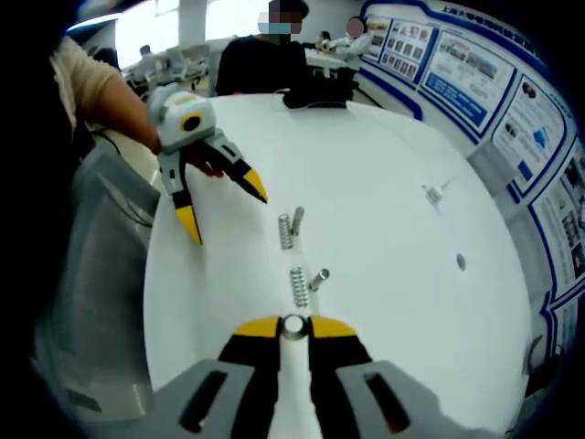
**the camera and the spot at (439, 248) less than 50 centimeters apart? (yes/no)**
Yes

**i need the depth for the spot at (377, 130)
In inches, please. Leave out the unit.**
21.0

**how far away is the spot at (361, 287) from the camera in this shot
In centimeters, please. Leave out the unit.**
25.7

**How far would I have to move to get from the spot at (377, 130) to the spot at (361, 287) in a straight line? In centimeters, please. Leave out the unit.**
51.6

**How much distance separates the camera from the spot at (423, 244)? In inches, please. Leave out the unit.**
12.4

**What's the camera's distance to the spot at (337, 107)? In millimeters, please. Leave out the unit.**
581

